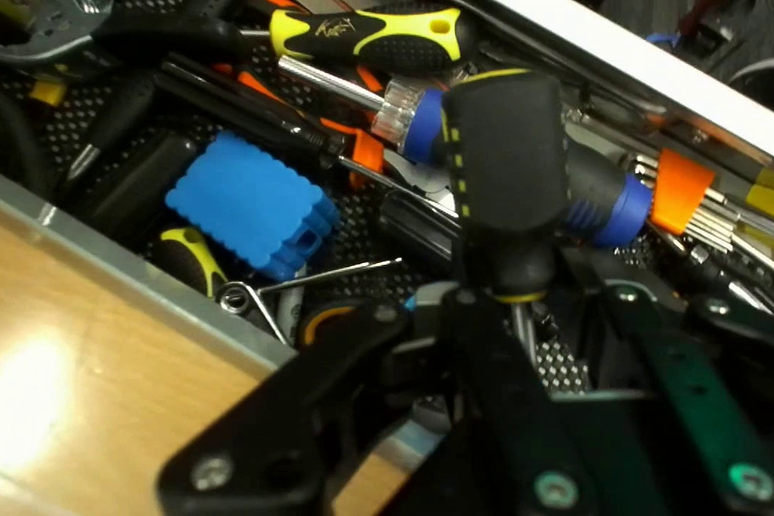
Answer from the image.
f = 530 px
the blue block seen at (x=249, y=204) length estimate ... 84mm.
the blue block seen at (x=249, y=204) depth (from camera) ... 289mm.
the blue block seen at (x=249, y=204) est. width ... 56mm.
